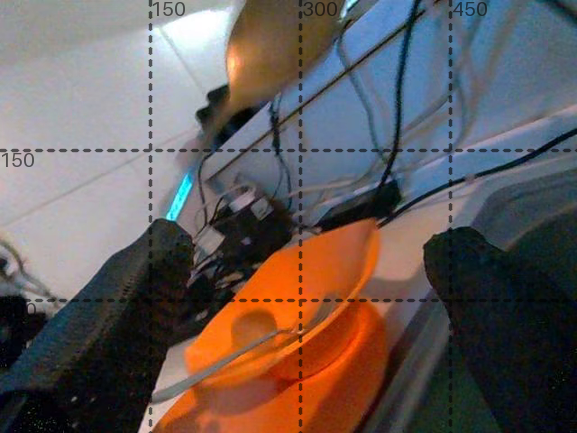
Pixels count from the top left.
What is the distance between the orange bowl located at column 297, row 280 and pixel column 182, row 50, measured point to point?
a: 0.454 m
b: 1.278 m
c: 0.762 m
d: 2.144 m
c

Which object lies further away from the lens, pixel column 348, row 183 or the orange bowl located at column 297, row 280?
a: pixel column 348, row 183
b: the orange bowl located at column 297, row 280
a

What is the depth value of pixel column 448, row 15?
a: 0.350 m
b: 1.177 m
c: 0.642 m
a

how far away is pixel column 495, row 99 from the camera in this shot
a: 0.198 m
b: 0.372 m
b

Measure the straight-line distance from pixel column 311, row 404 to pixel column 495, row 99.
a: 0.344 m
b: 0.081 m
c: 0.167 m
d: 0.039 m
a

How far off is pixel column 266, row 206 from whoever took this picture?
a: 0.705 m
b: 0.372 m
a

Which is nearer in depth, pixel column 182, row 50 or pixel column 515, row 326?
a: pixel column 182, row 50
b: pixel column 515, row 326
b

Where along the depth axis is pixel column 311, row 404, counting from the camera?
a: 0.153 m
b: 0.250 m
b

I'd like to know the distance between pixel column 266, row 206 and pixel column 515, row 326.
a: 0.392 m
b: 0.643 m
b

